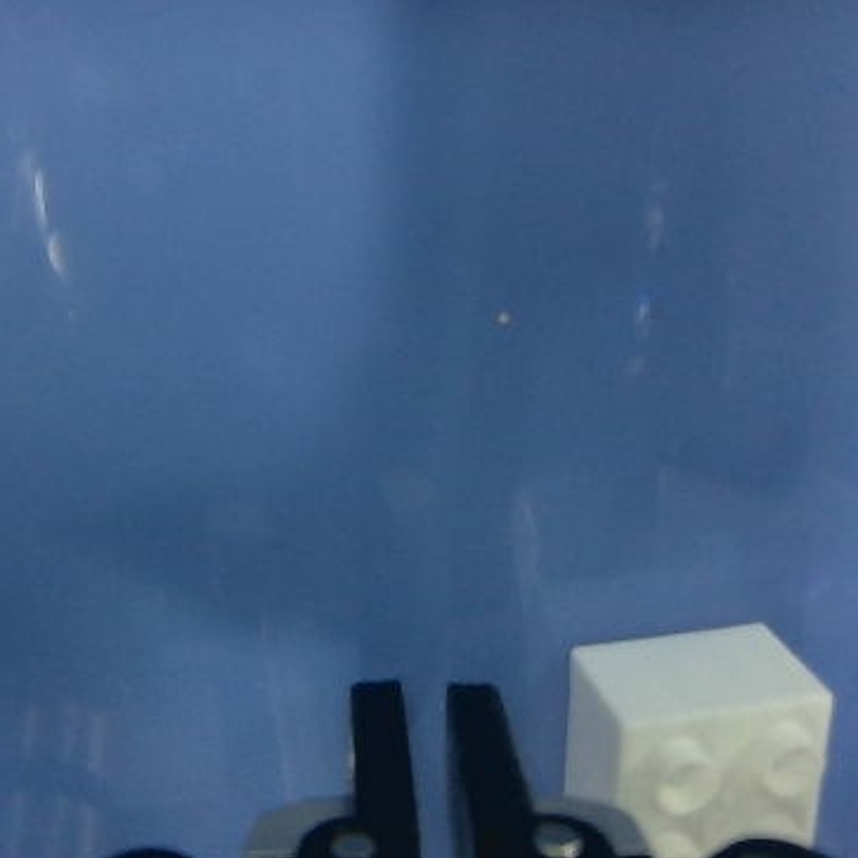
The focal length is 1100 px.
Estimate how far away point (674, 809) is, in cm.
15.0
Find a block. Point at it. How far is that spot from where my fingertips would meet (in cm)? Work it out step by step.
Where the fingertips would meet: pixel (424, 754), depth ≈ 16.0 cm
Block: pixel (698, 729), depth ≈ 14.9 cm
Ahead = object depth − fingertip depth = 14.9 − 16.0 = -1.1 cm
Right of the fingertips ≈ 3.6 cm
Down from the fingertips ≈ -0.7 cm
Total distance = √(ahead² + right² + down²) = √((-1.1)² + 3.6² + (-0.7)²) = 3.8 cm
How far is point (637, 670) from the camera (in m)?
0.159
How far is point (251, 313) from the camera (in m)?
0.143
